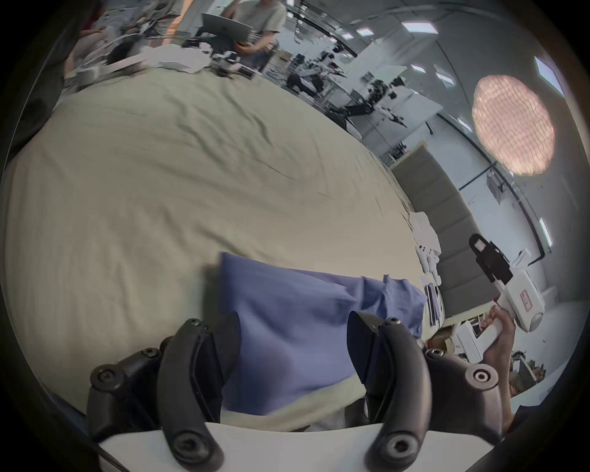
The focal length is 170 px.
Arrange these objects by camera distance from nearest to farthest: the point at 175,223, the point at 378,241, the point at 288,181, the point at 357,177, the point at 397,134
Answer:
the point at 175,223 < the point at 288,181 < the point at 378,241 < the point at 357,177 < the point at 397,134

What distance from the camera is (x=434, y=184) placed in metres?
0.862

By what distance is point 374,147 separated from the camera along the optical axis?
275.2 centimetres

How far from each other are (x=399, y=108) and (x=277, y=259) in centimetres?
385.6

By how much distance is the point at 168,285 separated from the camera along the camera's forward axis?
124 mm

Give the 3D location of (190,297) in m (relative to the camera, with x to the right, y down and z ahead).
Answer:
(-0.094, 0.055, 0.131)

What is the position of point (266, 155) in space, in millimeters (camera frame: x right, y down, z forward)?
(-54, -150, 299)

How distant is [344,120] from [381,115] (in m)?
1.440

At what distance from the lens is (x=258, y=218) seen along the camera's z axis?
22.3 centimetres

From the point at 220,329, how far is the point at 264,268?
0.267 ft

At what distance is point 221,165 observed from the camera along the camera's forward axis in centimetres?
22.5

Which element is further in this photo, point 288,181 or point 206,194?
point 288,181

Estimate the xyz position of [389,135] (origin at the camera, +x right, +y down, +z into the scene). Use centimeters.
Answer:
(167.1, -179.4, 245.8)

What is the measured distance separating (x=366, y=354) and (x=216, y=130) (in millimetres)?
358

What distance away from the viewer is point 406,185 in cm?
105.7

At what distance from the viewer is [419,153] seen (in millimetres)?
982

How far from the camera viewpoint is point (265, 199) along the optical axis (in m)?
0.247

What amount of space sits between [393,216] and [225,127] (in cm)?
63.4

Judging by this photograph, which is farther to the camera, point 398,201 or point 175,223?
point 398,201

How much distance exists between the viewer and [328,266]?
261mm

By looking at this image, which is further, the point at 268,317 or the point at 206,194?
the point at 206,194

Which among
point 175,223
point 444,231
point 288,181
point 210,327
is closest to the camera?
point 210,327

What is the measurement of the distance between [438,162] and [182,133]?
4.490ft
